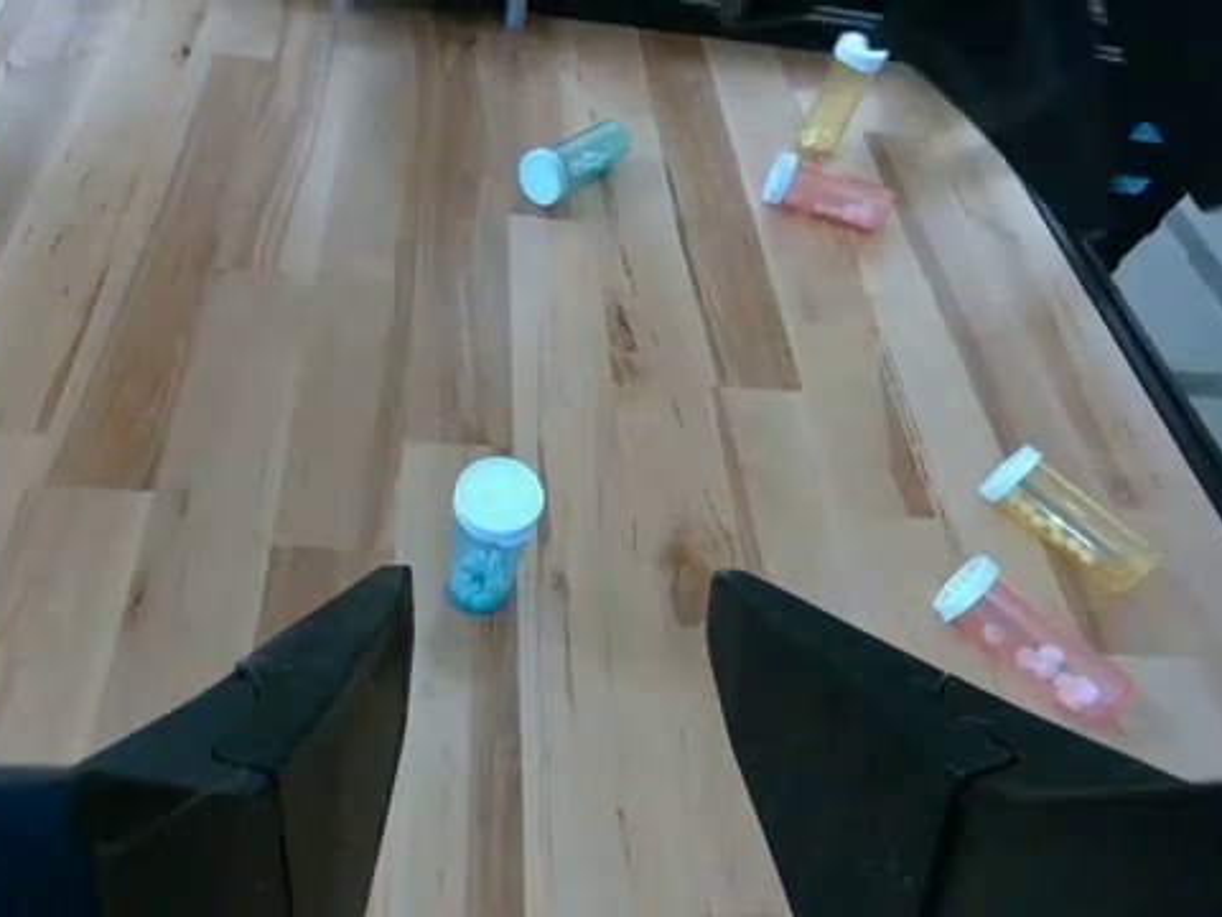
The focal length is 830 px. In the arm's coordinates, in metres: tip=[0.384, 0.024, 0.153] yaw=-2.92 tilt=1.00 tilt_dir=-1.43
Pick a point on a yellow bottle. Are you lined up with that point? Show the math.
Yellow bottle: pixel (861, 62)
Where the gripper would land if lowered vertically: (472, 866)
Error right in the image ≈ 0.189 m
Error up in the image ≈ 0.376 m
Image right, in the arm's axes = (cos(yaw), sin(yaw)) = (cos(-2.92), sin(-2.92)) = (-0.976, -0.220)
Image up, in the arm's axes = (-sin(yaw), cos(yaw)) = (0.220, -0.976)
Move = error right * image right + error up * image up = 0.189 * (-0.976, -0.220) + 0.376 * (0.220, -0.976) = (-0.102, -0.409) m
Goal = tip + move = (0.384, 0.024) + (-0.102, -0.409) = (0.282, -0.385) m
Length of the move = sqrt((-0.102)^2 + (-0.409)^2) = 0.422 m
Lined up (within 0.02 m)? 0.422 >= 0.02, so no
